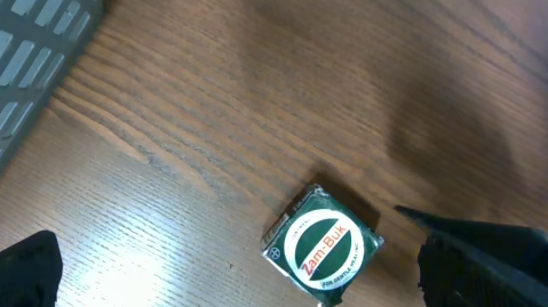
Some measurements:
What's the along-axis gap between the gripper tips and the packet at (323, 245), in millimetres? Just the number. 126
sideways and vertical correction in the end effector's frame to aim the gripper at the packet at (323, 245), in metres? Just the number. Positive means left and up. -0.061, -0.121
